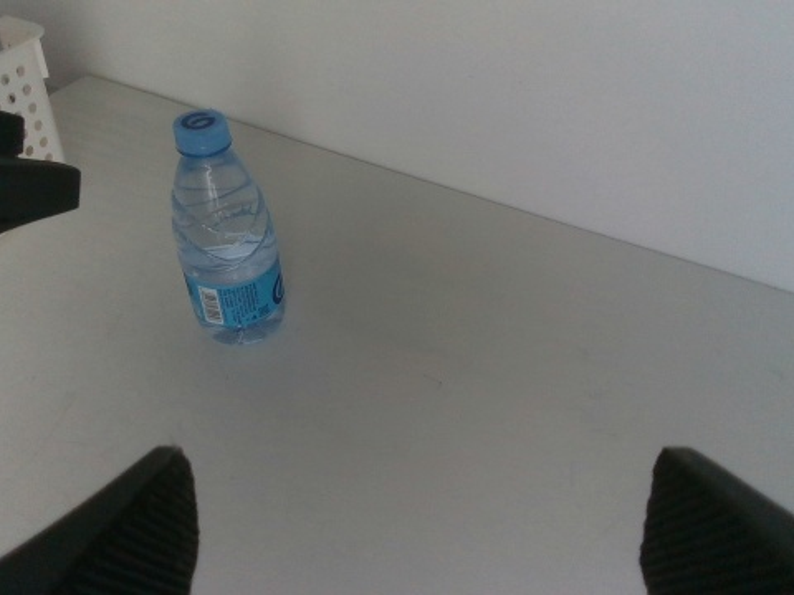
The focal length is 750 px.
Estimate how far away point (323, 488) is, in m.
0.45
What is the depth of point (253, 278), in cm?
49.4
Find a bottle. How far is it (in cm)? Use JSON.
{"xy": [220, 214], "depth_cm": 46.2}
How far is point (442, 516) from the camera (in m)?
0.44
